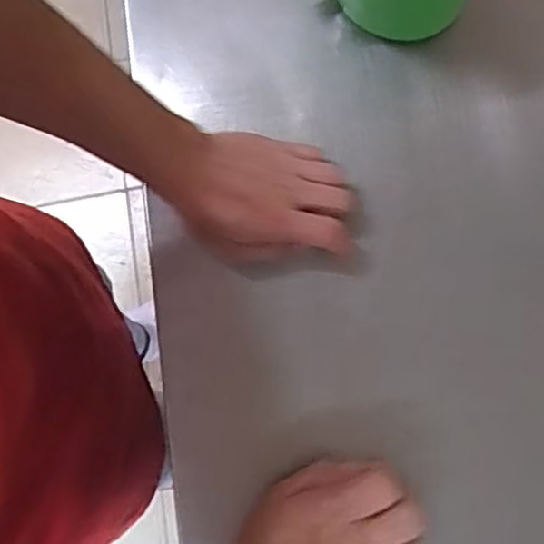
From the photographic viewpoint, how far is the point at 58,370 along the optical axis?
1.825 ft

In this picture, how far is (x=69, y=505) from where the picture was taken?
0.558 meters

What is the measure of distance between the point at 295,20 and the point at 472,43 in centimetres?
16.7

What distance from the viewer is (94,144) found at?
47.3 cm

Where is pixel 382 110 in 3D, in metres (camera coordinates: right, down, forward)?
(0.097, -0.143, 0.541)

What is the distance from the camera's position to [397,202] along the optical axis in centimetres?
53.3

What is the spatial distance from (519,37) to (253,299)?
0.337 metres

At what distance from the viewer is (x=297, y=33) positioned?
54.8 centimetres

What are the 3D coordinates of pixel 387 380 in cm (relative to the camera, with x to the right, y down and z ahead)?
(9.1, 8.0, 51.2)

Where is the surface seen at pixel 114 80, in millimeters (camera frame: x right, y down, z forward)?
(-111, -139, 456)

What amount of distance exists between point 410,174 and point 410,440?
0.211 metres

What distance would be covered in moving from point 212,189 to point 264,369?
0.145 metres

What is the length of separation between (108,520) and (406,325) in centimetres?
32.0

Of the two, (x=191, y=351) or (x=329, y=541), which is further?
(x=191, y=351)

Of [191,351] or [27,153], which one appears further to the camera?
[27,153]

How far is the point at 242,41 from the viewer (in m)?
0.558

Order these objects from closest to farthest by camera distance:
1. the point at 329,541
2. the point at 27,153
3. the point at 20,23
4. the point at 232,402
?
the point at 20,23 → the point at 329,541 → the point at 232,402 → the point at 27,153

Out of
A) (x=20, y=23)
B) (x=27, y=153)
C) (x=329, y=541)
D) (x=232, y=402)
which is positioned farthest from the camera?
(x=27, y=153)

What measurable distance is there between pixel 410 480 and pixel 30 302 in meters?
0.323

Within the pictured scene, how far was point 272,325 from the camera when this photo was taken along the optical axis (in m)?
0.528

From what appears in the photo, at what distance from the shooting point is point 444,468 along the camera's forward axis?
510 millimetres

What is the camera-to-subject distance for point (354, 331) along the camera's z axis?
20.63 inches
